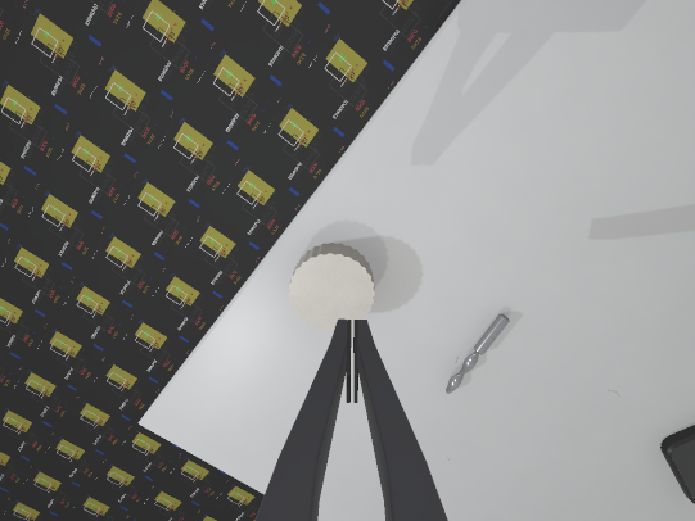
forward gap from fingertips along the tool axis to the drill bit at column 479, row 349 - 8cm.
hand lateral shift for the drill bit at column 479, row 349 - Right: 9cm.
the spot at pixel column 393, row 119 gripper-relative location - Right: 2cm / up: 9cm / forward: 8cm.
